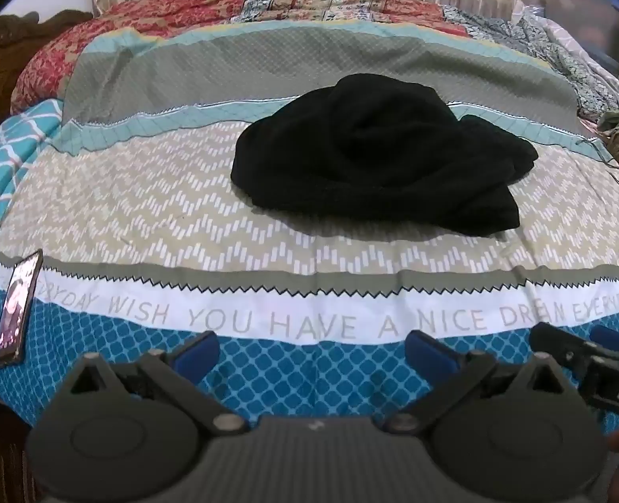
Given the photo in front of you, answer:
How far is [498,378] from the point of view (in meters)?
0.07

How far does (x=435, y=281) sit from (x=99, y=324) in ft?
0.95

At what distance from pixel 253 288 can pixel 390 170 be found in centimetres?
14.5

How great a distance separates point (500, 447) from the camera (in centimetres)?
4.1

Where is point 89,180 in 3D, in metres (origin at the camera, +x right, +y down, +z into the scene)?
(-0.346, -0.115, 0.361)

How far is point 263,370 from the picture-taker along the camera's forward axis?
189mm

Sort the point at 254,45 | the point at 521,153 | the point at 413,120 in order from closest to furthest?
the point at 413,120 < the point at 521,153 < the point at 254,45

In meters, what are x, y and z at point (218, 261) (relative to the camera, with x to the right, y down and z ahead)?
(-0.079, 0.008, 0.249)

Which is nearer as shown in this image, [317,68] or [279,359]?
[279,359]

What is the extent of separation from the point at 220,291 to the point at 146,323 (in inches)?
2.77

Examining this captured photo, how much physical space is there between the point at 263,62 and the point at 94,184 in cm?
40.2

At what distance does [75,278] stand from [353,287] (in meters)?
0.28

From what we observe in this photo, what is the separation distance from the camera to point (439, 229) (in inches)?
10.33

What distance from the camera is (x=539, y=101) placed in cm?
47.5

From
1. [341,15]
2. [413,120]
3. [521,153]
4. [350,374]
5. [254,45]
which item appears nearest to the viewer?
[350,374]

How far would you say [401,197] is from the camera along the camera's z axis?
22.4 cm

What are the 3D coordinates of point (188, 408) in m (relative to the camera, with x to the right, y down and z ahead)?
(-0.031, 0.039, 0.062)

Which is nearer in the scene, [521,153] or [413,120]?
[413,120]

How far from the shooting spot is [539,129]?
400mm

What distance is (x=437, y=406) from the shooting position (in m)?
0.06

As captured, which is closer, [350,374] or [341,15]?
[350,374]

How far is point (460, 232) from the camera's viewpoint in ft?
0.84

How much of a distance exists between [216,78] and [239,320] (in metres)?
0.52
